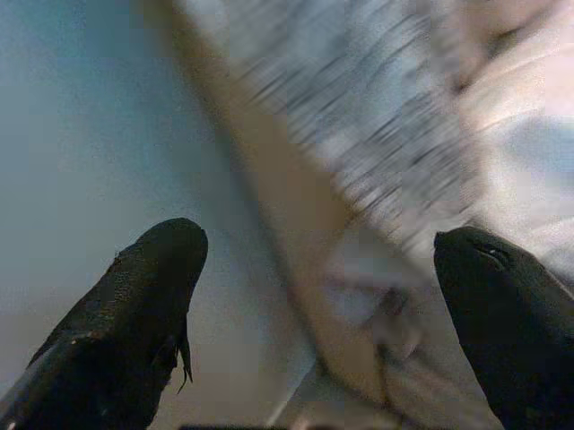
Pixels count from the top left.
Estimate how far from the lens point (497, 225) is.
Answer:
11.0in
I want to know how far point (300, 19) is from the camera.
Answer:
7.0in
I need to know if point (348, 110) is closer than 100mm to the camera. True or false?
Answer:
False
